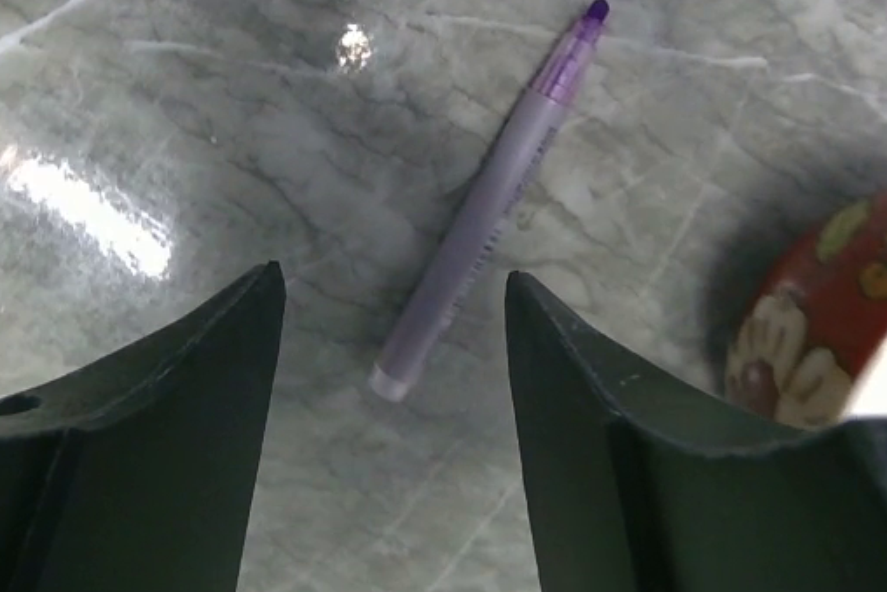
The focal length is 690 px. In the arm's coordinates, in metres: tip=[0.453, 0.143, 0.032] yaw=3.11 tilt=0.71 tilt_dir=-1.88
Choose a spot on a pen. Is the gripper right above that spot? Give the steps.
Pen: pixel (535, 121)
Where the gripper would land: (382, 263)
Error right in the picture: about 0.036 m
Error up in the picture: about 0.034 m
Picture right, in the arm's axes = (cos(yaw), sin(yaw)) = (cos(3.11), sin(3.11)) = (-1.000, 0.032)
Picture up, in the arm's axes = (-sin(yaw), cos(yaw)) = (-0.032, -1.000)
Move = error right * picture right + error up * picture up = 0.036 * (-1.000, 0.032) + 0.034 * (-0.032, -1.000) = (-0.037, -0.033) m
Target = tip + move = (0.453, 0.143) + (-0.037, -0.033) = (0.416, 0.110) m
Length of the move = sqrt((-0.037)^2 + (-0.033)^2) = 0.050 m
Lined up (within 0.02 m)? 0.050 >= 0.02, so no
